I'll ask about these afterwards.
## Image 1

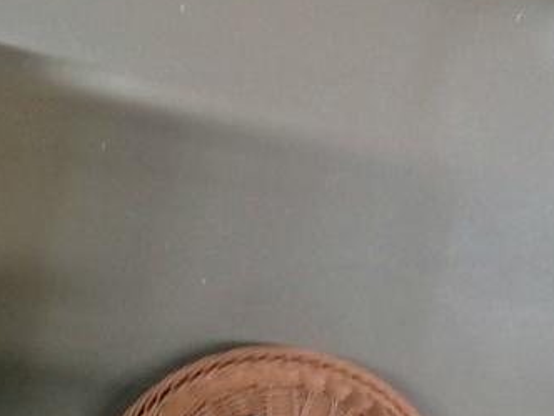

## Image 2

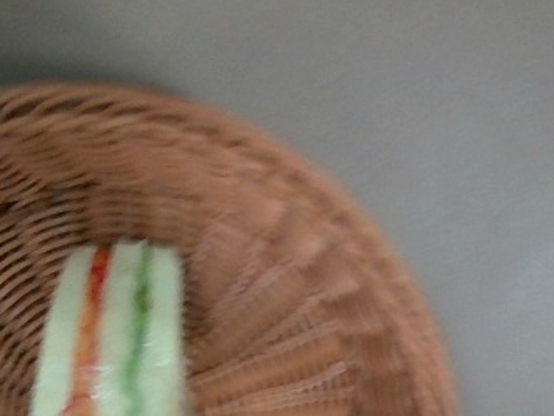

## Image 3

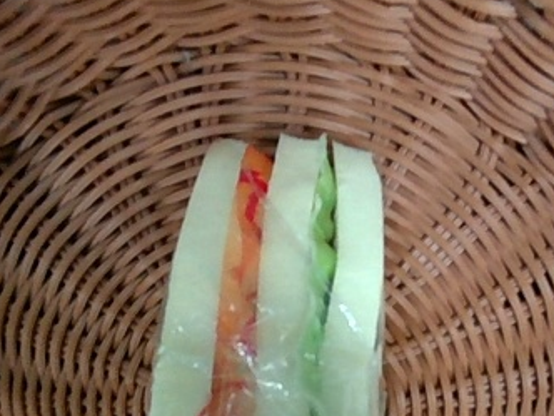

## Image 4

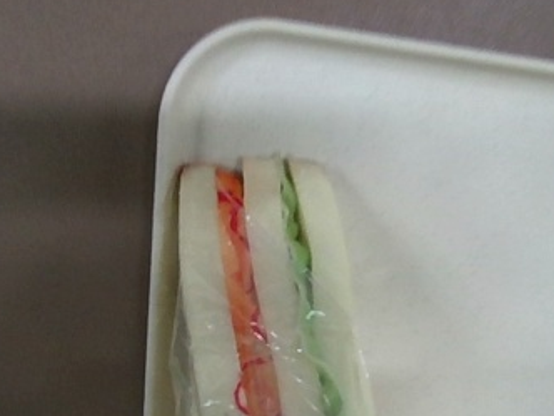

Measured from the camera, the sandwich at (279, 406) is 15.1 centimetres away.
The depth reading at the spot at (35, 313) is 24.0 centimetres.
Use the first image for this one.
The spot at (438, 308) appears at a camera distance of 54.8 centimetres.
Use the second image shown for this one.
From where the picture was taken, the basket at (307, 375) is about 29.7 centimetres away.
